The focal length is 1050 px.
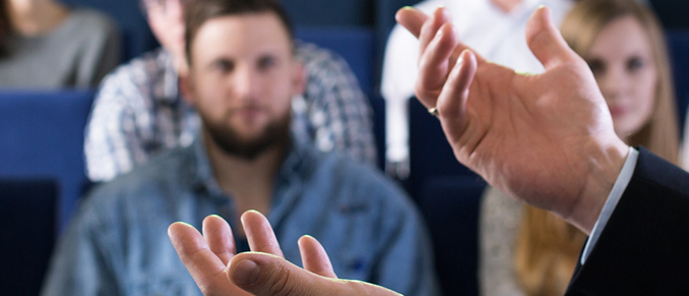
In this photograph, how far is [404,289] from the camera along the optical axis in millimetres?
1276

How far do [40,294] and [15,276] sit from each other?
0.04 m

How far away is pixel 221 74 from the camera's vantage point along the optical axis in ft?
4.68

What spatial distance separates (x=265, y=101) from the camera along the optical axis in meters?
1.39

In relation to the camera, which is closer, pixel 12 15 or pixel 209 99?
pixel 209 99

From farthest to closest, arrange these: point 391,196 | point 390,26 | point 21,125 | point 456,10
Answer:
point 390,26
point 456,10
point 21,125
point 391,196

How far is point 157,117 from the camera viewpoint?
1776 millimetres

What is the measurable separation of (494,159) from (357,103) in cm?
117

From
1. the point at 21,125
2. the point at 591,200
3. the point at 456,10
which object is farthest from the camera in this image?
the point at 456,10

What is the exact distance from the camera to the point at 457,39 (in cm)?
60

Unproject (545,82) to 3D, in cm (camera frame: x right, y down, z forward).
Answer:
(12, -4, 65)

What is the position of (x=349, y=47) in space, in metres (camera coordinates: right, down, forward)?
(0.01, -0.23, 2.41)

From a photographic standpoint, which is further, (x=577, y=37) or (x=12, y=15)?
(x=12, y=15)

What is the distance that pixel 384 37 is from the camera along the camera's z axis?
8.72 ft

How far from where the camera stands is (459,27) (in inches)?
83.6

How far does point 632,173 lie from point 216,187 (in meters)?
0.80

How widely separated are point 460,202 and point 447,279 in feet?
0.36

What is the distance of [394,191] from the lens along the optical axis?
1.36 meters

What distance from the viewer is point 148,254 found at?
4.20ft

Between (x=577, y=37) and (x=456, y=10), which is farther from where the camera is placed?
(x=456, y=10)

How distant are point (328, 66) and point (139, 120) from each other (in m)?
0.34

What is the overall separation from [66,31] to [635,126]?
1.25 metres

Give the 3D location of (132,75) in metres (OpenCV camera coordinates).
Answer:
(-0.36, -0.12, 1.78)
